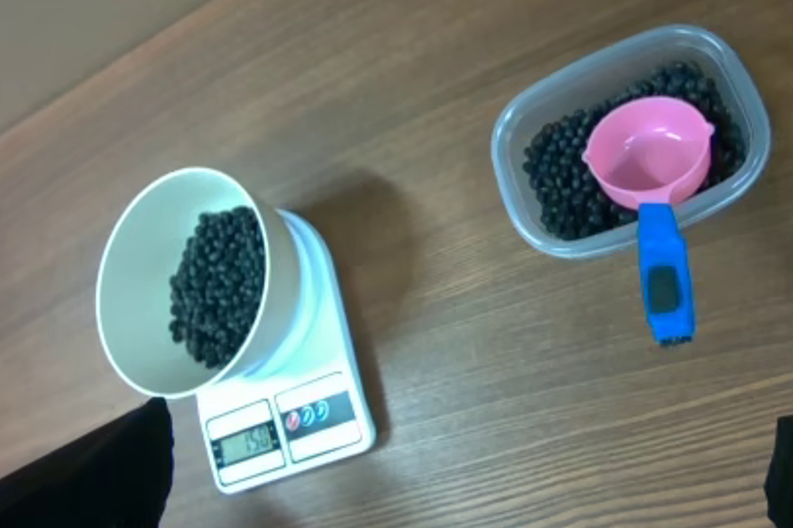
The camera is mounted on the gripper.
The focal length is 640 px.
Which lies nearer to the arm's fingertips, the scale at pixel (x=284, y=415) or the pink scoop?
the pink scoop

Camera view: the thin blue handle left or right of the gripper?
right

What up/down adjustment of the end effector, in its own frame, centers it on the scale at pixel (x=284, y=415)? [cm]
down by 28.2 cm

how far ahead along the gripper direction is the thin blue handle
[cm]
23.4 cm

